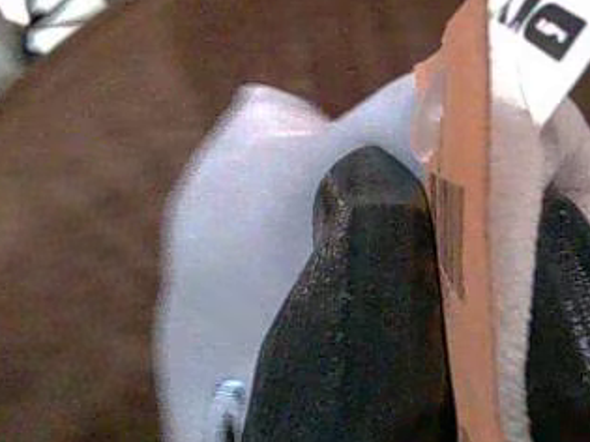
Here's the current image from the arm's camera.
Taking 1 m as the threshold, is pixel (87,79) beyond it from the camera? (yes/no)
No
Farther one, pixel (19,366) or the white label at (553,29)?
Pixel (19,366)
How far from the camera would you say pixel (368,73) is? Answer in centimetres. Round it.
53 cm
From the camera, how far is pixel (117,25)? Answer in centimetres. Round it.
60 cm
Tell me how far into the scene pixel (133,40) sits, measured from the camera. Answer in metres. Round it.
0.59 m
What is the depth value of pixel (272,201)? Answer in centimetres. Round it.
12 cm
